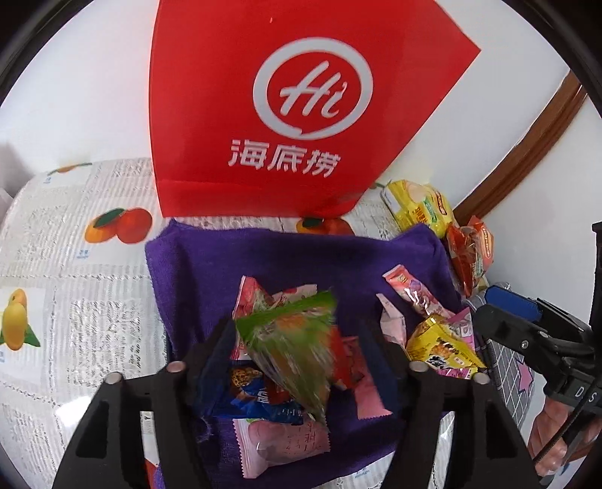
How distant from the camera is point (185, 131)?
134 mm

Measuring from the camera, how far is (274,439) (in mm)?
123

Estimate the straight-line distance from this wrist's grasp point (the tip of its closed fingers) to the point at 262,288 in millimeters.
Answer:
64

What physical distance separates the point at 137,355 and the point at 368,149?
26.2 cm

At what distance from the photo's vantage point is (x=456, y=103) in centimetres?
24.5

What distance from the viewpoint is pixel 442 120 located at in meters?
0.280

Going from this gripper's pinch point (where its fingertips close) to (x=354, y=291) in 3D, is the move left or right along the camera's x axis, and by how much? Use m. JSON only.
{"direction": "right", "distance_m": 0.062}

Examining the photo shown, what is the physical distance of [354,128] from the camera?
0.526ft

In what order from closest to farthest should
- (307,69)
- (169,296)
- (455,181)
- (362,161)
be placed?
(307,69) < (169,296) < (362,161) < (455,181)

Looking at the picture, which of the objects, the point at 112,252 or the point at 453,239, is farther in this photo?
the point at 453,239

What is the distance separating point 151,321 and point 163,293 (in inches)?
1.55

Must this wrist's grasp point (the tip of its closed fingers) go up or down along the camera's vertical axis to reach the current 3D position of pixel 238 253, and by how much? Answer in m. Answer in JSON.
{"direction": "up", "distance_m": 0.041}

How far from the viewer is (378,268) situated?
26.5 centimetres

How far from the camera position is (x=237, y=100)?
12.3 centimetres

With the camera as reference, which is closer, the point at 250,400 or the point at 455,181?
the point at 250,400

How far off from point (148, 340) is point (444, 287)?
34.2 centimetres

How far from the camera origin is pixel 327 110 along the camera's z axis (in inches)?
5.57

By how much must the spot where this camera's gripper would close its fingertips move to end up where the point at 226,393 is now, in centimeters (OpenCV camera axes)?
(-4.7, 5.5, 0.2)

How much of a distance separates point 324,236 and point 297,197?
0.048m

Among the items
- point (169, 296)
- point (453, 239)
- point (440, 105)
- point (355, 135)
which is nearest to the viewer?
point (169, 296)

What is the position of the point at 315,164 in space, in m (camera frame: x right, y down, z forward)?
(0.017, -0.085, 0.192)

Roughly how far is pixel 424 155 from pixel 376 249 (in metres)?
0.262

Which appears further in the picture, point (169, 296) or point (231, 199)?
point (231, 199)

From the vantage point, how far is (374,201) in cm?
36.1

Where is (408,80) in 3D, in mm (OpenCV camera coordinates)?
(84, -135, 118)

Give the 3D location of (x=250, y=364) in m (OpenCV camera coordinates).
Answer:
(-0.035, 0.077, 0.159)

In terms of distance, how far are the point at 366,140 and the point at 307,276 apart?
13.9 centimetres
